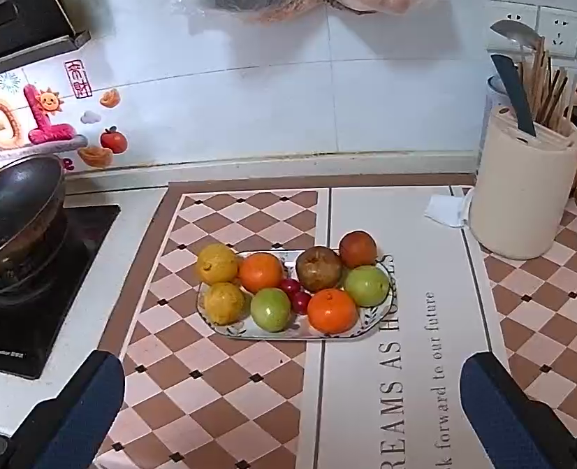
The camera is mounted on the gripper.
Operator: Depth check: is point (288, 8) in front of point (179, 237) from the camera's point of view?
Robot: yes
Operator: Report the depth value at point (550, 217). No need to be exact.
Robot: 55 cm
Operator: How far away from the viewer does point (522, 170) sit? No need to be exact.
Robot: 52 cm
Operator: What's the depth of point (395, 376) in this frame? No need to be exact.
Robot: 51 cm
Operator: Camera distance of point (165, 429)? No need to be exact.
Robot: 49 cm
Operator: Quick one: depth of point (232, 181)? No need to be exact.
Robot: 84 cm
